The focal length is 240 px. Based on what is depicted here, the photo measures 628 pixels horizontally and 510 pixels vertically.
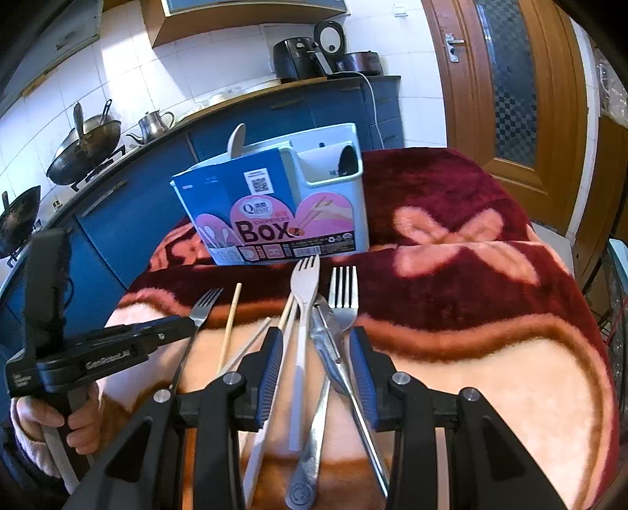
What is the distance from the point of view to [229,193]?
0.637 ft

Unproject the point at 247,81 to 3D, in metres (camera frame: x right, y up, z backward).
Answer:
(-0.364, 1.027, -0.955)

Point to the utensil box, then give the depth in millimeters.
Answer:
(282, 208), 199 millimeters

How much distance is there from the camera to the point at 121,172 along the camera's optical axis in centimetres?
42.6

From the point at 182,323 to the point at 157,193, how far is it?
1.732 ft

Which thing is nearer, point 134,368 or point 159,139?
point 134,368

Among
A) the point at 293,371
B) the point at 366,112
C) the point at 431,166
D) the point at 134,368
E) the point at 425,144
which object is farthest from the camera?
the point at 425,144

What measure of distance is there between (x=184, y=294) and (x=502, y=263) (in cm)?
32.4

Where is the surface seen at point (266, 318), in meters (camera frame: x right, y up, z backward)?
(-0.040, -0.038, -0.193)

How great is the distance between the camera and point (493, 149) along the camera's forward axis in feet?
3.012

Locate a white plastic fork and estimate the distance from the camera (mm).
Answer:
(303,290), 194 mm

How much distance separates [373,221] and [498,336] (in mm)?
189

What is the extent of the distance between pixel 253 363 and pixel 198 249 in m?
0.298

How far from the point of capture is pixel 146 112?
657 millimetres

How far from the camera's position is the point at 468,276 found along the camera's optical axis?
17.1 cm

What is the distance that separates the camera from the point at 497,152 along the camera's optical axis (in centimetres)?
90.9

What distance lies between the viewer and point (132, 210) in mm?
487

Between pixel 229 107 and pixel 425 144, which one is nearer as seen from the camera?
pixel 229 107

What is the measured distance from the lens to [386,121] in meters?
1.105
